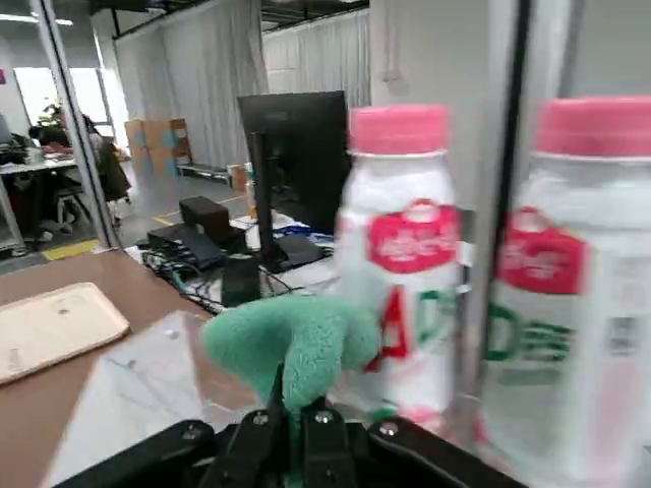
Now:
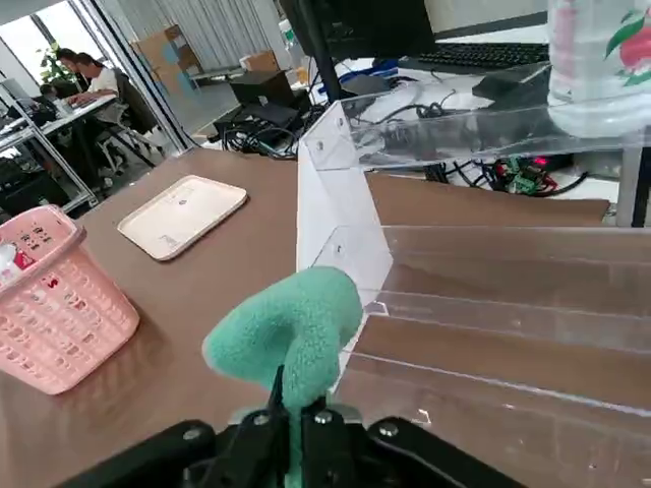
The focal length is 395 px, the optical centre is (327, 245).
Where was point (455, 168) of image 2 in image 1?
hidden
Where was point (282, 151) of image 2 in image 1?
[192, 288]
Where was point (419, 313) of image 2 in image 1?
out of view
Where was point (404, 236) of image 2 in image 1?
hidden
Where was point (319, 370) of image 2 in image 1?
moved
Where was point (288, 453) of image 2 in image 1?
on the gripper
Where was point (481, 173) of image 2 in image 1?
hidden
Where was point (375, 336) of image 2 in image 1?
out of view
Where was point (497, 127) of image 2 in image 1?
hidden
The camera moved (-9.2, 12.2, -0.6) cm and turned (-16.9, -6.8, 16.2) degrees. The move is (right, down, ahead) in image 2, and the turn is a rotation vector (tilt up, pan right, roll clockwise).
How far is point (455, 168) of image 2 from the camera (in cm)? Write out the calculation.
In image 1: hidden, so can't triangulate
Depth by eye ≈ 61.7 cm
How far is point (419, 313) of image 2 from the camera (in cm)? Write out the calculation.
In image 1: out of view, so can't triangulate
Depth by eye ≈ 43.0 cm
